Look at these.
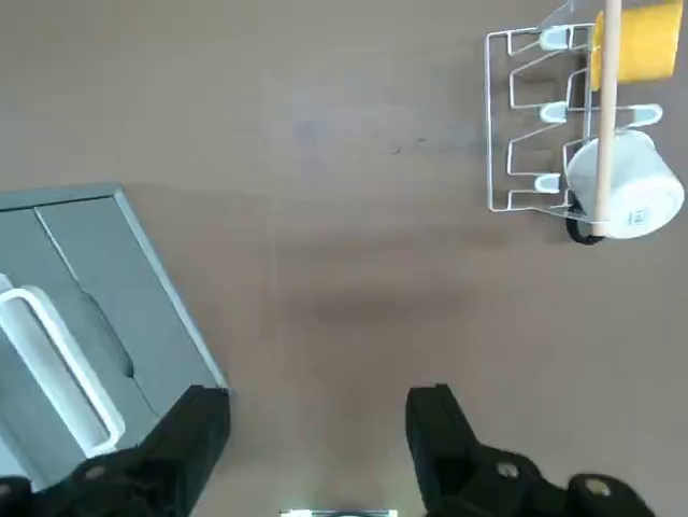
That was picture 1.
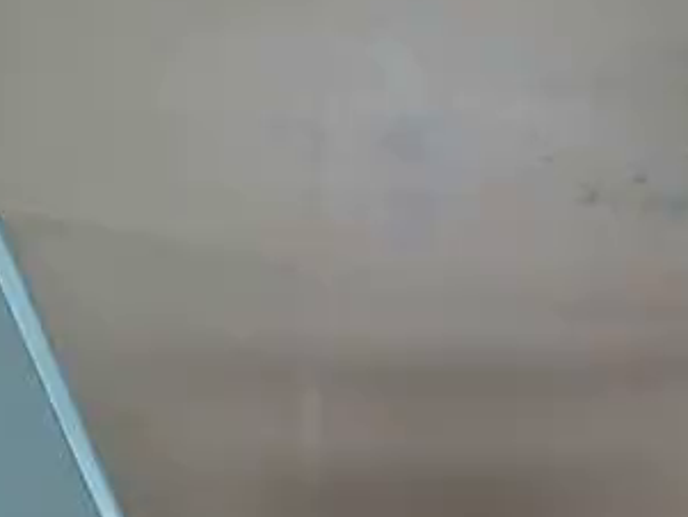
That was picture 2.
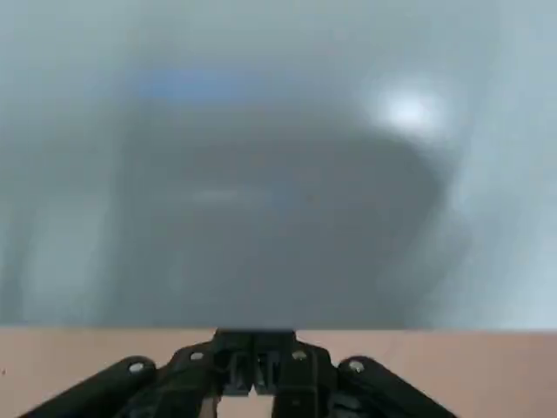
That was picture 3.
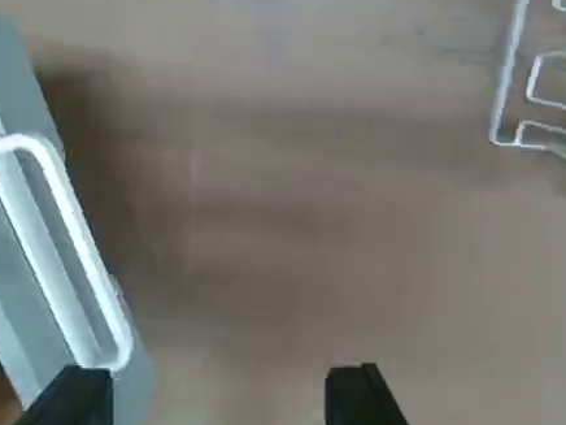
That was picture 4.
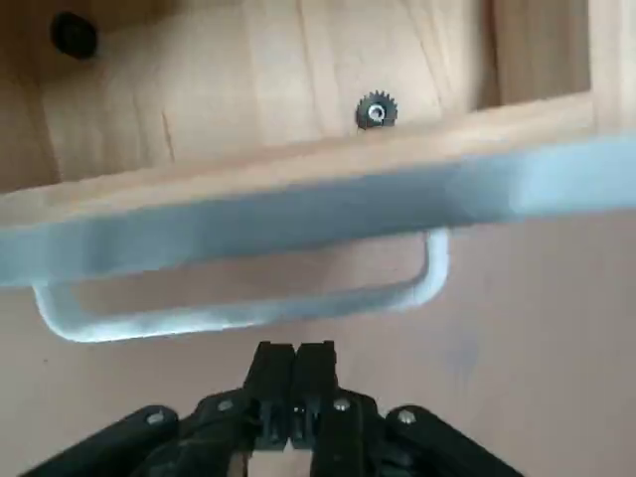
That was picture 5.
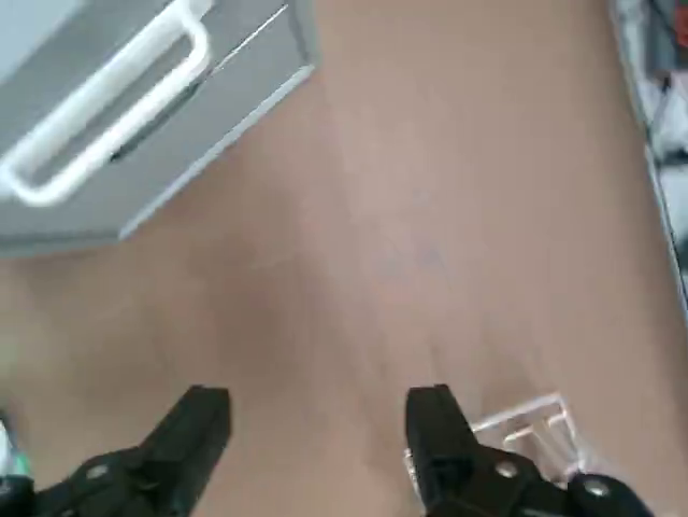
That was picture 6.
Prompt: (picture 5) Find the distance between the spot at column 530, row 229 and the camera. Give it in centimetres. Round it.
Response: ~38 cm

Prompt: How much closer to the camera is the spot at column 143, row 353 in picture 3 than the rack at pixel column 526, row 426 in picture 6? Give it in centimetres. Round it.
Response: 12 cm

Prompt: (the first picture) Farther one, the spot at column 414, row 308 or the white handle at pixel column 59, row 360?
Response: The spot at column 414, row 308

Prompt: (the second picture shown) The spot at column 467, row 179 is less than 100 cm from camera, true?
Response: Yes

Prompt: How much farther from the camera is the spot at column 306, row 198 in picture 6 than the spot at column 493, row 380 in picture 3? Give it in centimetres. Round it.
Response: 12 cm

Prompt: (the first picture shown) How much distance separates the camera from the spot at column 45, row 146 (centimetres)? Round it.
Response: ~58 cm

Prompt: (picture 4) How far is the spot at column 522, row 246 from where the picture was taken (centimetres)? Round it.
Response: ~59 cm

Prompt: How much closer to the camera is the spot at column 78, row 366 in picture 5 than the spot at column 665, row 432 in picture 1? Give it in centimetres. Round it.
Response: 19 cm

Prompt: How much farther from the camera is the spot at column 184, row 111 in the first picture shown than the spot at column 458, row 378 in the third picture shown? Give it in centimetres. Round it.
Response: 14 cm

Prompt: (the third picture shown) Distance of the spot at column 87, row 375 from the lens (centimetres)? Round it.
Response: ~46 cm

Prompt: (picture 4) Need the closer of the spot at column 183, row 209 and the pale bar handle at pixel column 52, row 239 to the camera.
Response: The pale bar handle at pixel column 52, row 239

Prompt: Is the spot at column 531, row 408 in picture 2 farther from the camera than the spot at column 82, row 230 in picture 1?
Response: Yes

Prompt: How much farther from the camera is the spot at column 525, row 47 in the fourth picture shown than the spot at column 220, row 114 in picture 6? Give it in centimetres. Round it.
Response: 7 cm

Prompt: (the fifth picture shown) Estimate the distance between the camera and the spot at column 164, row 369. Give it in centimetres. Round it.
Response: ~46 cm

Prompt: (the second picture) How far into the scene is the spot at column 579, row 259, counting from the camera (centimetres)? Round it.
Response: ~59 cm

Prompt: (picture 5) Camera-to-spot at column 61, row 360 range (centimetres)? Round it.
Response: ~47 cm

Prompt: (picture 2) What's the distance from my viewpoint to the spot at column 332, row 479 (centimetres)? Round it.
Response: ~61 cm

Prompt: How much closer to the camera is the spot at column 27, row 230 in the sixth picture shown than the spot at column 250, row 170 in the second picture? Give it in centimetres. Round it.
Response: 24 cm

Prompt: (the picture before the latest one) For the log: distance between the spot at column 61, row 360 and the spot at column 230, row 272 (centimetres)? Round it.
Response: ~25 cm

